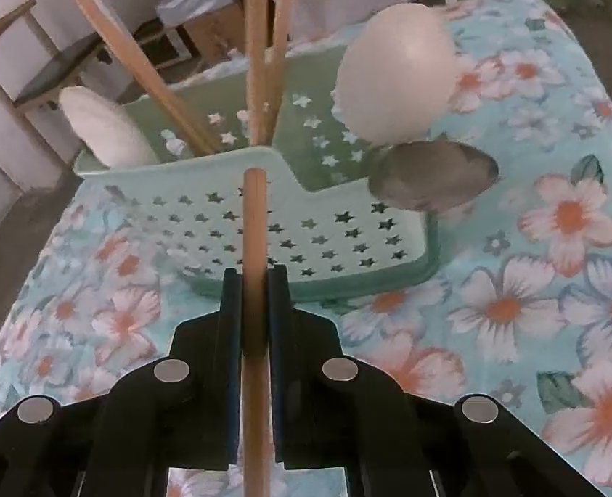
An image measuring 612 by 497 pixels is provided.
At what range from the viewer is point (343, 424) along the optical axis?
7.6cm

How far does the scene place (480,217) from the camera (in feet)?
0.856

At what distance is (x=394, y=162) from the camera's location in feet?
0.531

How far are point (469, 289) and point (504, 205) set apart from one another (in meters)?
0.060

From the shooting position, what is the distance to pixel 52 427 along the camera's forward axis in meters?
0.063

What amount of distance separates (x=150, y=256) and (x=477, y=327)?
0.252 m

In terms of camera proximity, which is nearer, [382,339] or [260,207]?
[260,207]

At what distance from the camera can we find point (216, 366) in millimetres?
86

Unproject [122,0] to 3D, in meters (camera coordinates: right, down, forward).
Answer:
(-0.893, -1.199, 1.802)

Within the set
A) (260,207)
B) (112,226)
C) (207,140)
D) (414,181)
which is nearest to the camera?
(260,207)

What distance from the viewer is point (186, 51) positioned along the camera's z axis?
1.782 metres

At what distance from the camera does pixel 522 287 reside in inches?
8.84

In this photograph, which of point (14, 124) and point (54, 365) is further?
point (14, 124)

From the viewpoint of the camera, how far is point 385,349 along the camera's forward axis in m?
0.240

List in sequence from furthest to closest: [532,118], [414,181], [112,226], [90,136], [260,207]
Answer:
[112,226]
[532,118]
[90,136]
[414,181]
[260,207]

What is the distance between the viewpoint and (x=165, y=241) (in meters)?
0.269

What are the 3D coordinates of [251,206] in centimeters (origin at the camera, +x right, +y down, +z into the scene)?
(-1.5, -1.2, 12.4)

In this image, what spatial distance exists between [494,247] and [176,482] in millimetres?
230

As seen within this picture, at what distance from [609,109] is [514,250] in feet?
0.466

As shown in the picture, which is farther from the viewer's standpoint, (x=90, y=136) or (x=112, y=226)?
(x=112, y=226)

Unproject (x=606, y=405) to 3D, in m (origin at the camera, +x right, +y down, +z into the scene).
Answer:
(0.146, 0.082, 0.171)

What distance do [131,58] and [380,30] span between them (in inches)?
5.79

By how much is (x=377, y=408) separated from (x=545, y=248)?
7.89 inches
